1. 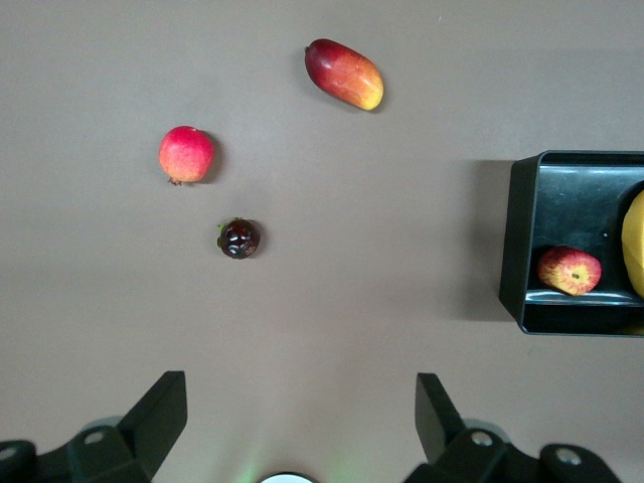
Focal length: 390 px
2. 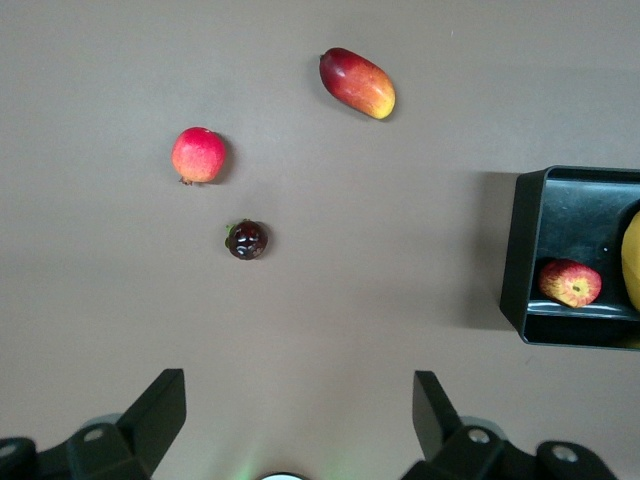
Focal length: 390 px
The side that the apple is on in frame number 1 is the right.
